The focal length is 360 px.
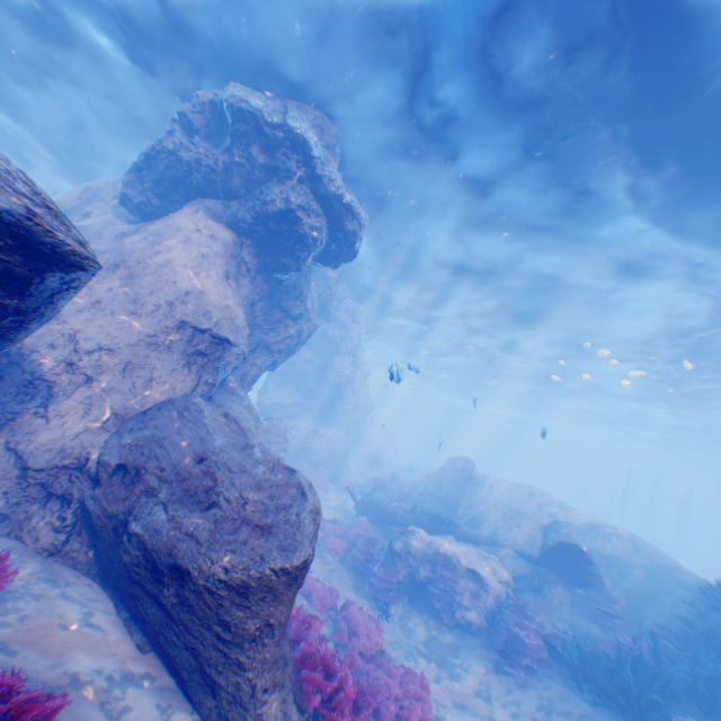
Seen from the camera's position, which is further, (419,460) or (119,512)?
(419,460)

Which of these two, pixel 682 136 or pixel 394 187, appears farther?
pixel 394 187

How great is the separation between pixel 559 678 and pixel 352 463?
26514 millimetres

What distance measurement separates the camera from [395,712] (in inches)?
261

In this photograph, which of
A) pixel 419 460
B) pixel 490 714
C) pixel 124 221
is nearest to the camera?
pixel 490 714

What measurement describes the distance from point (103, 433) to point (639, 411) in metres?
43.9

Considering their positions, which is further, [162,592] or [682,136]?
[682,136]

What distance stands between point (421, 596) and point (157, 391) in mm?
11264

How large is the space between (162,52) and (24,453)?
1155 cm

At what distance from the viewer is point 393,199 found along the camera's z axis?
1423 centimetres

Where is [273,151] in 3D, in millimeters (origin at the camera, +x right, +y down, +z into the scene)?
(-2316, -5543, 9562)

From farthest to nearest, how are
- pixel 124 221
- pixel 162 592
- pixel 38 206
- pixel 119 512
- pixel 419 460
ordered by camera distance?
pixel 419 460
pixel 124 221
pixel 119 512
pixel 162 592
pixel 38 206

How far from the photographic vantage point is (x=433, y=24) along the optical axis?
26.4 feet

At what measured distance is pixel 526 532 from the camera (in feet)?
47.1

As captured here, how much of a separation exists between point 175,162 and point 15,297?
797cm

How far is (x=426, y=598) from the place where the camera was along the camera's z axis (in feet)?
39.4

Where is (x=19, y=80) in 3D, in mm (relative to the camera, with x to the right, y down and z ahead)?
(-12466, -10241, 13188)

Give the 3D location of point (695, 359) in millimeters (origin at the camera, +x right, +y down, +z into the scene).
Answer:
(19640, -33, 21125)

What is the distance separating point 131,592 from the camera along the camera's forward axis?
4.80 meters

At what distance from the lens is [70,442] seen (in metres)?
5.73

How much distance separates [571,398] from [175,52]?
4073 centimetres

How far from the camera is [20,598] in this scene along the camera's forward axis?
4195 mm

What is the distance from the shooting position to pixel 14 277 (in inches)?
142
